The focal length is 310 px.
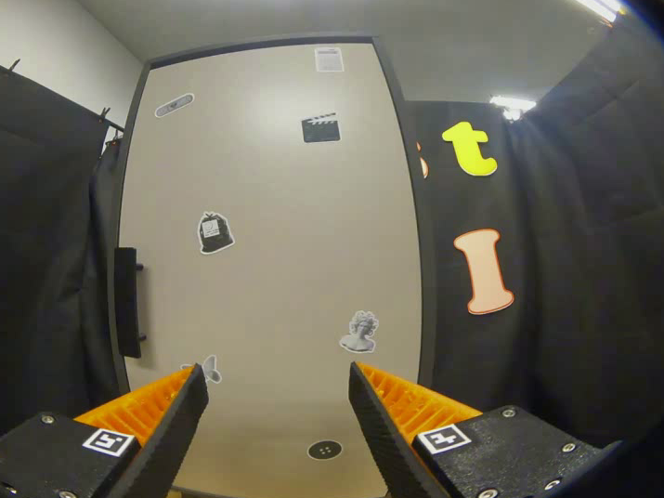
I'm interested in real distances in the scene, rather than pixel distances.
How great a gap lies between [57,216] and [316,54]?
1.30 meters

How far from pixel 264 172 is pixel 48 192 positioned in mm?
1263

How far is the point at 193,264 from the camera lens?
0.30m

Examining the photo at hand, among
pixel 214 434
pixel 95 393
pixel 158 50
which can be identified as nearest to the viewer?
pixel 214 434

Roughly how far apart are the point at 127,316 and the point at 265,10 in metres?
2.40

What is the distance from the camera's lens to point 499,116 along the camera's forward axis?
0.96 metres

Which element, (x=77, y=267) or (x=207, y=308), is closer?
(x=207, y=308)

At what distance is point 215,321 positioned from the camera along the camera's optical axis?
300 millimetres

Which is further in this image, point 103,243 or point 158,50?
point 158,50

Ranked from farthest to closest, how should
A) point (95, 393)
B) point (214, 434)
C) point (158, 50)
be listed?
point (158, 50) > point (95, 393) > point (214, 434)

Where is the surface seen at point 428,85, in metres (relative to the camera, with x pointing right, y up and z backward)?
(0.917, 1.567, -2.120)

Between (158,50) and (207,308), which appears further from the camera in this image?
(158,50)

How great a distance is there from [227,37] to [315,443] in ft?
8.97

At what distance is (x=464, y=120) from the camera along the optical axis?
1095 millimetres

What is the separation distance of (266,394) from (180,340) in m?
0.12

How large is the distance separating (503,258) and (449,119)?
69.4 centimetres

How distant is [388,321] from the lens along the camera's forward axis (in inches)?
12.15

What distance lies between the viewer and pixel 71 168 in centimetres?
95.8

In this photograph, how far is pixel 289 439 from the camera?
0.29 metres

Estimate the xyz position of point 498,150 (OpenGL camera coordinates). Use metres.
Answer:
(0.678, 0.415, -0.982)

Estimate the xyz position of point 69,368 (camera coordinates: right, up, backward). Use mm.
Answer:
(-1004, -579, -737)

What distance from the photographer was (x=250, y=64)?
335 mm

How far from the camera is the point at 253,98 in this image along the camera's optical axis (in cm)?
32.9
